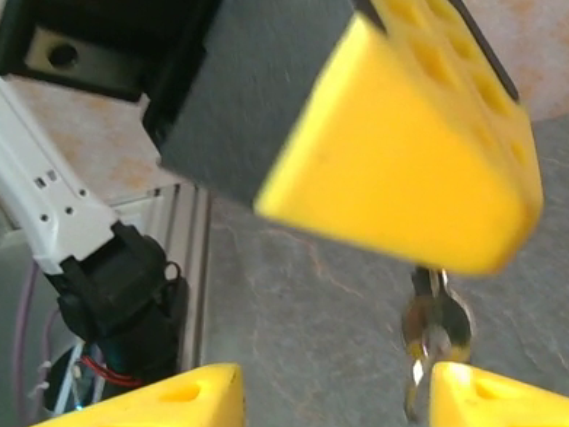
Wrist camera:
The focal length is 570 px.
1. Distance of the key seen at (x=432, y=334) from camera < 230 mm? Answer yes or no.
yes
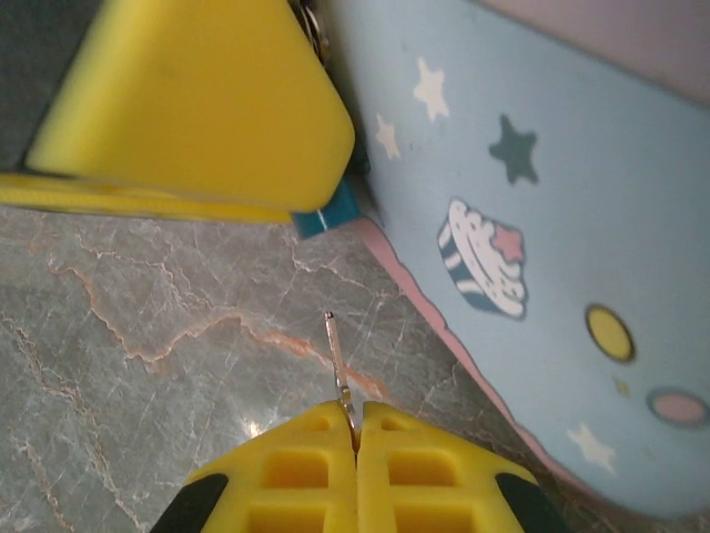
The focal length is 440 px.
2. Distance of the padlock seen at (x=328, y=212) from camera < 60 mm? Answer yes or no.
no
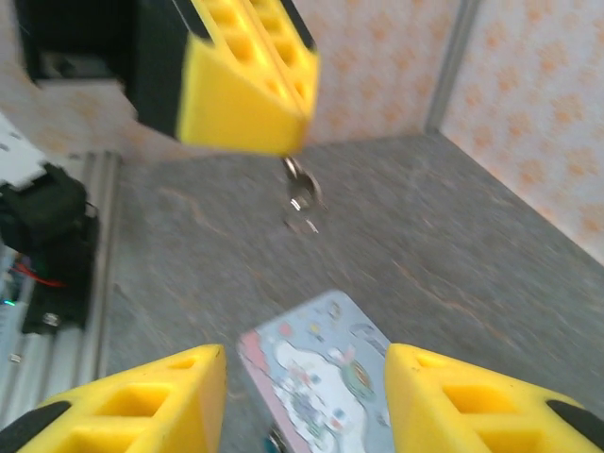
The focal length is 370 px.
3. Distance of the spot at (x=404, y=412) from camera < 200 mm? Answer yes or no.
yes
